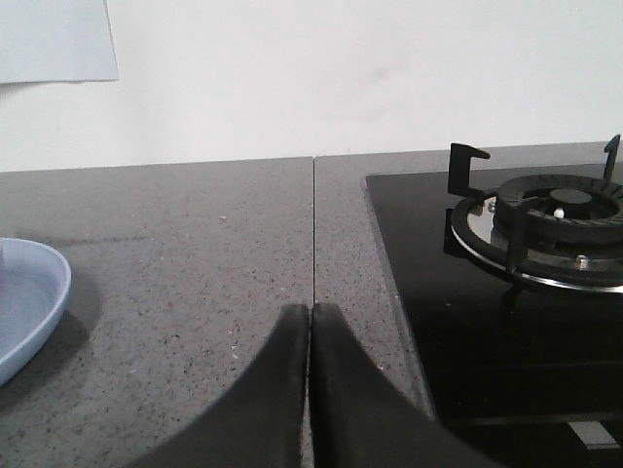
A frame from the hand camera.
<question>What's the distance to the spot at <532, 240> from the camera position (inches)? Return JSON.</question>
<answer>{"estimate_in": 14.1}</answer>
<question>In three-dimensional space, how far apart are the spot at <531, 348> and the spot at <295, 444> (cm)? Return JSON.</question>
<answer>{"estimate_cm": 25.0}</answer>
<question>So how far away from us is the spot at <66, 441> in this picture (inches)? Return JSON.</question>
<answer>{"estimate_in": 9.3}</answer>
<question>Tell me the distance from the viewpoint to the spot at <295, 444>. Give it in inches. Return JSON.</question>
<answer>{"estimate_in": 2.5}</answer>
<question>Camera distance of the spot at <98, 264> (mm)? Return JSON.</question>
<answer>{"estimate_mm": 402}</answer>
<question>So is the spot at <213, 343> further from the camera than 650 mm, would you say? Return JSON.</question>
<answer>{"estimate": false}</answer>
